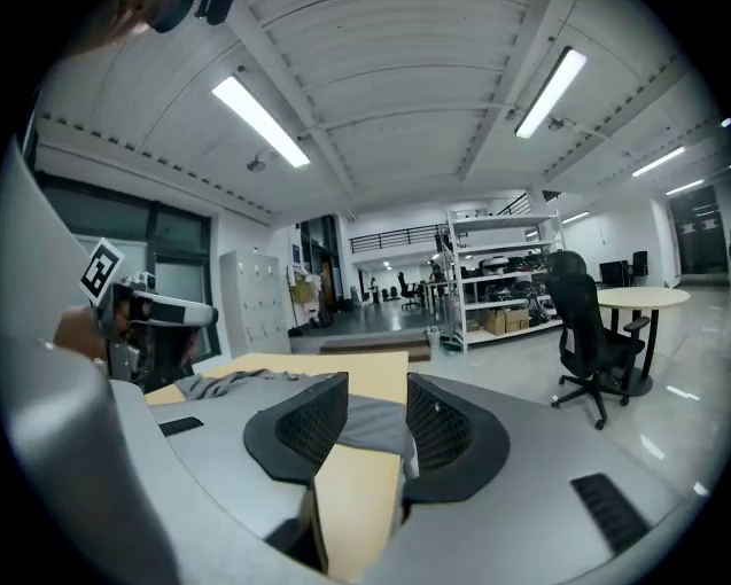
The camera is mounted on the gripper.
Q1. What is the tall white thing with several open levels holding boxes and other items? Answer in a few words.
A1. A shelving rack

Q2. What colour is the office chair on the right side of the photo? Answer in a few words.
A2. Black

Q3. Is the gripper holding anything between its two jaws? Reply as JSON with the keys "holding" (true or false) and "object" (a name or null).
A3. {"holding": false, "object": null}

Q4. Along the viewing direction, how far away is the point at (311, 302)?
A4. 13.7 feet

